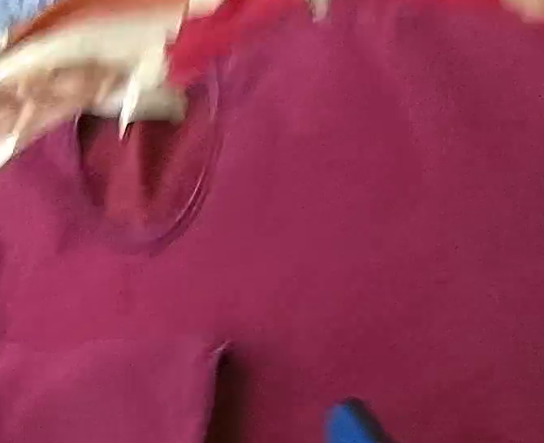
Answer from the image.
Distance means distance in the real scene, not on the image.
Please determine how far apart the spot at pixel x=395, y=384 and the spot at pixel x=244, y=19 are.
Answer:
about 31 cm
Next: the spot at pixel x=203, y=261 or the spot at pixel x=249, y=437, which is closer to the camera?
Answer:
the spot at pixel x=249, y=437
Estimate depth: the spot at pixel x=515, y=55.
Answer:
about 18 cm
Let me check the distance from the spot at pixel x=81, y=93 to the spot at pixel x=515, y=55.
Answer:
about 31 cm
